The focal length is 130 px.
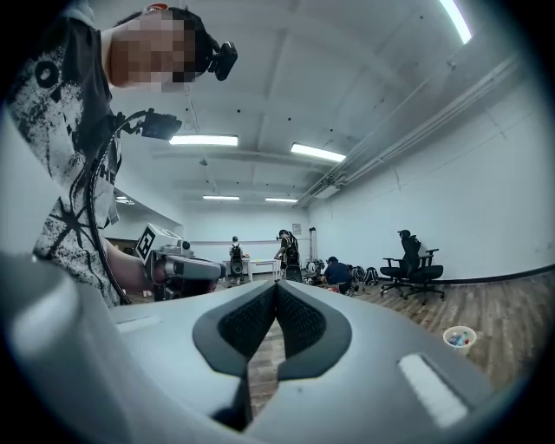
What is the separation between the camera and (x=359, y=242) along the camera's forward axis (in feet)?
10.910

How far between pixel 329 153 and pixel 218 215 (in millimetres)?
4269

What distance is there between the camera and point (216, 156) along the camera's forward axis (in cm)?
286.5

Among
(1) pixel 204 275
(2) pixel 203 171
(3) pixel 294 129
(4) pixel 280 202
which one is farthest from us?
(4) pixel 280 202

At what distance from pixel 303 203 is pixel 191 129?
178.68 inches

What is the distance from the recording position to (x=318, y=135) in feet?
8.996

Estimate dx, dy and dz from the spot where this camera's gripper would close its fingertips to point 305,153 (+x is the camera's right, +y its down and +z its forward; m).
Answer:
(0.523, -1.279, 2.198)

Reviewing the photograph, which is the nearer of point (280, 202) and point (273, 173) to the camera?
point (273, 173)

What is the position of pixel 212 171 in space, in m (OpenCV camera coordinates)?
(-1.938, -1.364, 3.477)

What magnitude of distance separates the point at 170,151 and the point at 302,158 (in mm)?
3357

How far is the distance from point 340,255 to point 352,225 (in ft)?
3.536

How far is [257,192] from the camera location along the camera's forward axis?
4639 mm

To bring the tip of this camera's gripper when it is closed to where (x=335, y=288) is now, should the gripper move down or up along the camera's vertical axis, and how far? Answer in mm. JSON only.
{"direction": "down", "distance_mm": 1000}

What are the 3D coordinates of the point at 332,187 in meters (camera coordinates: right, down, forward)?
(1.704, -0.949, 3.897)

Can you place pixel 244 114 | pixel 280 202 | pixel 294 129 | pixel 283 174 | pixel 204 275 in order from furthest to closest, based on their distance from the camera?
pixel 280 202 → pixel 283 174 → pixel 294 129 → pixel 244 114 → pixel 204 275

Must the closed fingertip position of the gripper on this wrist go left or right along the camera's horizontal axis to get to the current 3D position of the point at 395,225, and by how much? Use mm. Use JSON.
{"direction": "right", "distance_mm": 2637}

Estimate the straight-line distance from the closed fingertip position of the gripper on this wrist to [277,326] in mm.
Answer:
1972

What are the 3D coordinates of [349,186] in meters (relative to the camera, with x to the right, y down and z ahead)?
(2.225, -0.966, 3.730)

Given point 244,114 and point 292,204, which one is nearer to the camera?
point 244,114

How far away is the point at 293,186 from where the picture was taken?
472.2cm

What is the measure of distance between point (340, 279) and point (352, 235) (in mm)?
1836

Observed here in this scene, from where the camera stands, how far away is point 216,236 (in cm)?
462.1

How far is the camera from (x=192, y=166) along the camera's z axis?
3.100 m

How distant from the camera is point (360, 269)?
2.991m

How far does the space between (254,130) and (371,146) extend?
2.859m

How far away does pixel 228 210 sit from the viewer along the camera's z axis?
4.922 m

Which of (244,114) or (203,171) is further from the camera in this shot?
(203,171)
